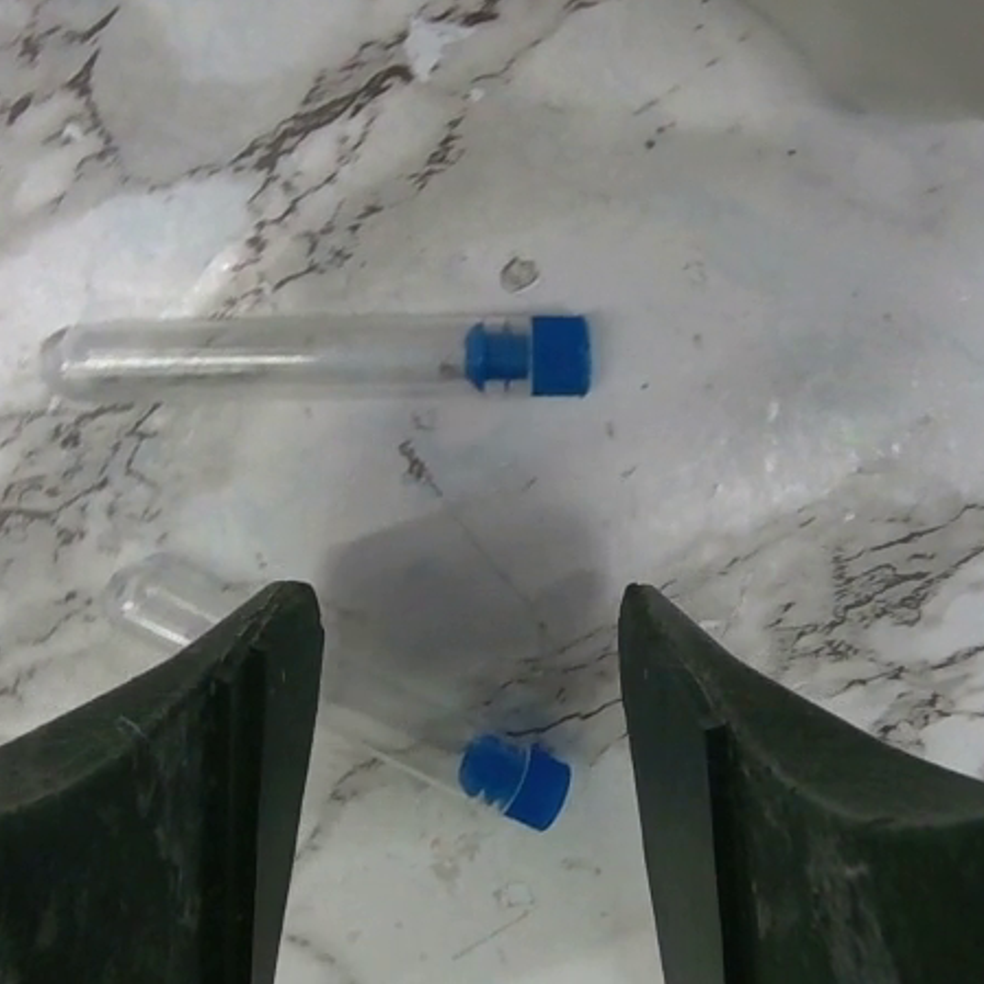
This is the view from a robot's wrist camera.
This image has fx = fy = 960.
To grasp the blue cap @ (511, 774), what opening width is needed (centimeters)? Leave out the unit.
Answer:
1.2
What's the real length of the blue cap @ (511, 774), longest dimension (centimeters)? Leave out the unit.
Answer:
1.9
